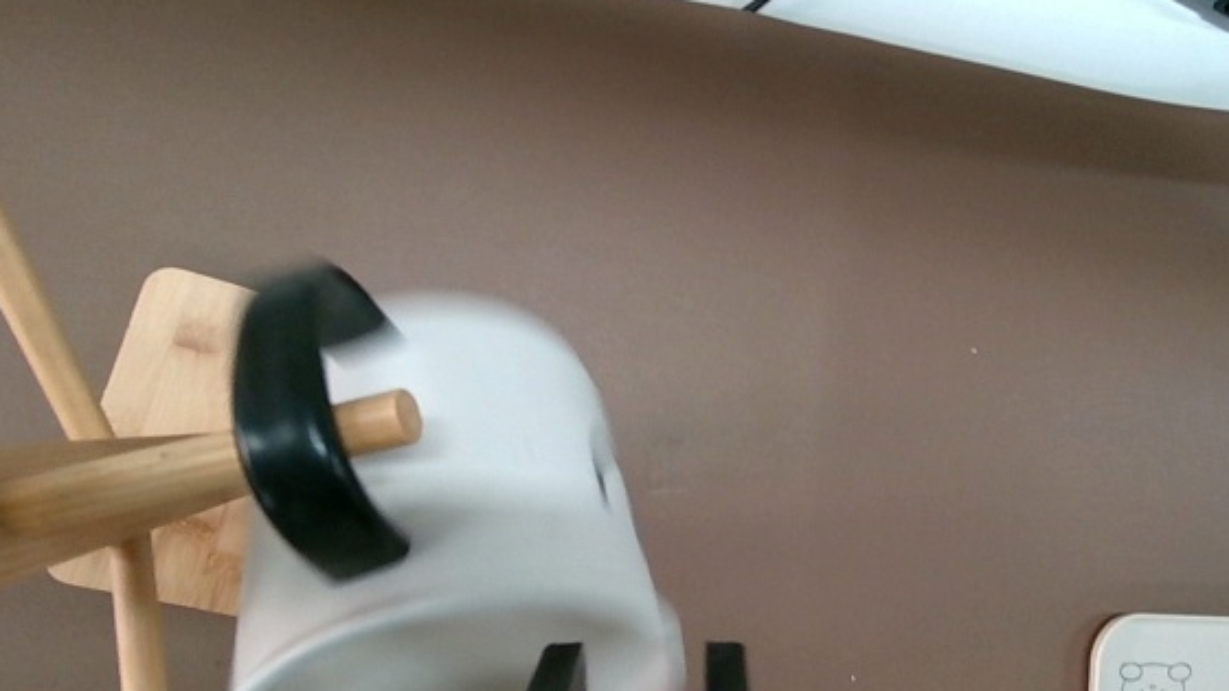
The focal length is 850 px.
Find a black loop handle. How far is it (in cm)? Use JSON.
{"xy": [306, 483], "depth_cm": 12.4}
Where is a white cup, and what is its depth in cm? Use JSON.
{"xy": [402, 663], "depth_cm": 15.5}
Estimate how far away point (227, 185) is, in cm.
44.0
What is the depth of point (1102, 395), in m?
0.578
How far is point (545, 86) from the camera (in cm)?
48.8
